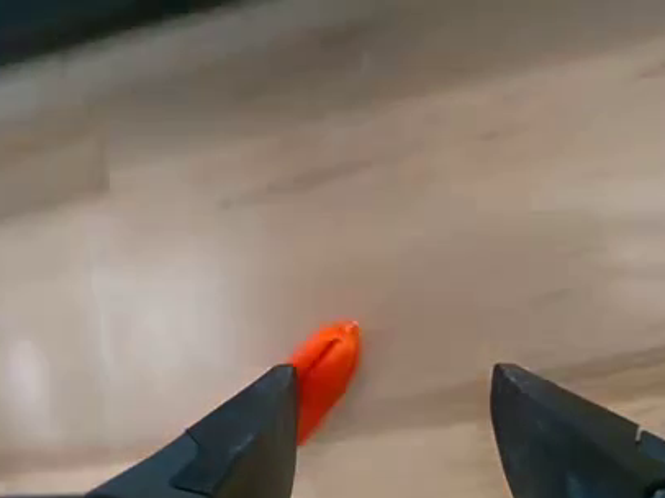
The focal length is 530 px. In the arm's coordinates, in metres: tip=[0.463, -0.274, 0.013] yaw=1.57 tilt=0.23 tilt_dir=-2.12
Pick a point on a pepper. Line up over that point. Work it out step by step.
Pepper: pixel (323, 369)
Spot straight below the gripper: (412, 368)
Error right in the image ≈ -0.019 m
Error up in the image ≈ 0.000 m
Image right, in the arm's axes = (cos(yaw), sin(yaw)) = (cos(1.57), sin(1.57)) = (0.001, 1.000)
Image up, in the arm's axes = (-sin(yaw), cos(yaw)) = (-1.000, 0.001)
Move = error right × image right + error up × image up = -0.019 × (0.001, 1.000) + 0.000 × (-1.000, 0.001) = (0.000, -0.019) m
Goal = tip + move = (0.463, -0.274) + (0.000, -0.019) = (0.463, -0.293) m
Length of the move = √(0.000² + (-0.019)²) = 0.019 m
Lined up already (within 0.02 m)? 0.019 < 0.02, so yes
